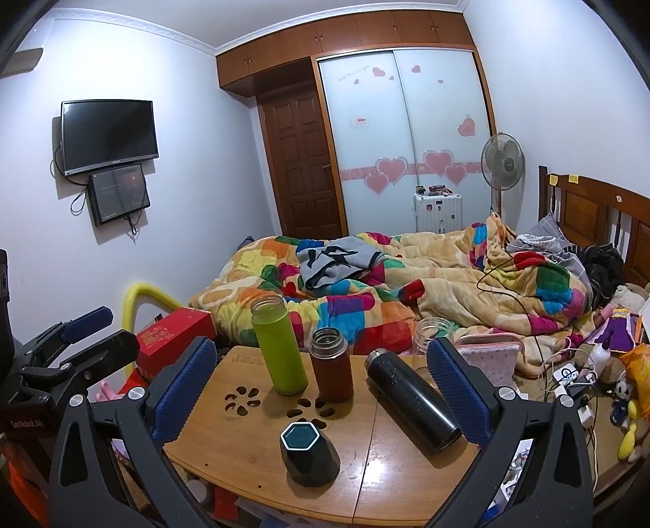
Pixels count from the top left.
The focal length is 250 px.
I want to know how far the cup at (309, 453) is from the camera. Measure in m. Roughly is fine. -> The depth is 0.22m.
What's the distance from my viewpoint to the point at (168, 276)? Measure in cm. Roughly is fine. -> Looks like 147cm.
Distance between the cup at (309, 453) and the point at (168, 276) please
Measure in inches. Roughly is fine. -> I'd say 63in.
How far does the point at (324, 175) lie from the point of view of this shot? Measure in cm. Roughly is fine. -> 271cm, roughly.
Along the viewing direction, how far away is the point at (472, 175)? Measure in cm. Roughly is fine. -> The depth is 179cm.
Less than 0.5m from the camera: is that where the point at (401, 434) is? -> yes
